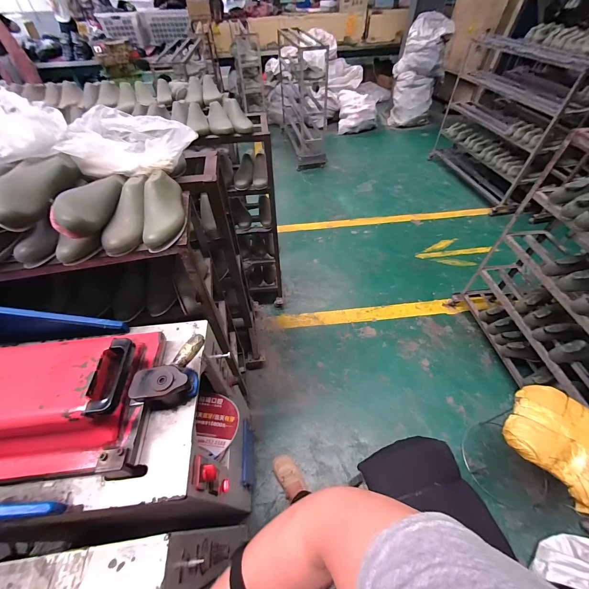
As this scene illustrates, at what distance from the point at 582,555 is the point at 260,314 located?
1735 millimetres

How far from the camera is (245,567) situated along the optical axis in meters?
0.310

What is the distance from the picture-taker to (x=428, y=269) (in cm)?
217.5

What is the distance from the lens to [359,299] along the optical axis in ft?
6.098

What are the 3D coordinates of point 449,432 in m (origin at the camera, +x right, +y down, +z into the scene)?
(0.777, 0.693, 1.361)

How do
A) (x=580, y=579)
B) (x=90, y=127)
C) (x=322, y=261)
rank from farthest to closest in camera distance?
(x=322, y=261)
(x=580, y=579)
(x=90, y=127)

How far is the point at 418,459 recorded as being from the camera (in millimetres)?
815

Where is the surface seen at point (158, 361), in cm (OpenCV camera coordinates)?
(-32.0, 15.7, 63.9)

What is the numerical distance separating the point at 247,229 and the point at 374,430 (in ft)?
3.871

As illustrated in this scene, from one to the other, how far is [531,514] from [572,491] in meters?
0.446

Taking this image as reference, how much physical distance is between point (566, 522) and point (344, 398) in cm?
98.6

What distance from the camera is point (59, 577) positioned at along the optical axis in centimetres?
43.1

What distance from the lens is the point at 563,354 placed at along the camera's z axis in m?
1.248

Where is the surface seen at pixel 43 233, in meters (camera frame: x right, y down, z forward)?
(-0.561, -0.137, 0.607)

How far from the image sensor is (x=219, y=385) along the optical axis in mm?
854

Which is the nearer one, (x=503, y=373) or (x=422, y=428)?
(x=422, y=428)

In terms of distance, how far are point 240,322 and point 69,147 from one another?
36.92 inches

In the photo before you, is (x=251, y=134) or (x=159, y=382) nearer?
(x=159, y=382)

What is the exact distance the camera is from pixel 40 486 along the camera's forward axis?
0.507m

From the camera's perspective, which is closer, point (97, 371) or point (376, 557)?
point (376, 557)

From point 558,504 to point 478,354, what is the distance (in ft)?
2.313

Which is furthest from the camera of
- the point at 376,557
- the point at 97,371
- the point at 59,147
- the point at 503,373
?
the point at 503,373

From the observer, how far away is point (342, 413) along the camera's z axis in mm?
1371
